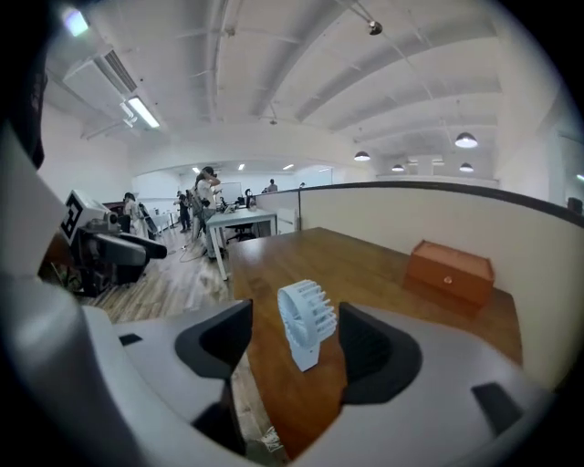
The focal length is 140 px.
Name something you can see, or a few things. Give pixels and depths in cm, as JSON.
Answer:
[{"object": "fan", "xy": [307, 320], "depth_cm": 11.7}]

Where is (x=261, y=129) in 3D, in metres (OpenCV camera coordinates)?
(-0.954, -3.115, 3.473)

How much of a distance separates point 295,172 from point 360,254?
542.8 centimetres

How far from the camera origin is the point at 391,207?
1.572 feet

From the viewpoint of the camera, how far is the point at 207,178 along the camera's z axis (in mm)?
1831

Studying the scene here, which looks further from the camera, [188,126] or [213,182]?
[188,126]

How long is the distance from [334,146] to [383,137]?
192.9 cm

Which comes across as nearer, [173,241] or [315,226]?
[315,226]

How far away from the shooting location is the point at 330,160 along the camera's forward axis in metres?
4.564

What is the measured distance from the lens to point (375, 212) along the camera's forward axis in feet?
1.814

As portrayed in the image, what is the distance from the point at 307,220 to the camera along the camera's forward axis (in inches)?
42.26

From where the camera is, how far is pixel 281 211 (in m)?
1.266

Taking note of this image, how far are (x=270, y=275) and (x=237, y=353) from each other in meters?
0.335

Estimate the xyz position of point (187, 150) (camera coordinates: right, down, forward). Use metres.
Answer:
(-2.925, -2.308, 2.899)

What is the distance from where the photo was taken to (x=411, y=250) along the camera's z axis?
430 millimetres

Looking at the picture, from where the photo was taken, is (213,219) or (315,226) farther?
(213,219)

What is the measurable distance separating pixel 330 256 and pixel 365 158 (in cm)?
473.2

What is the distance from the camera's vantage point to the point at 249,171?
485.4 cm
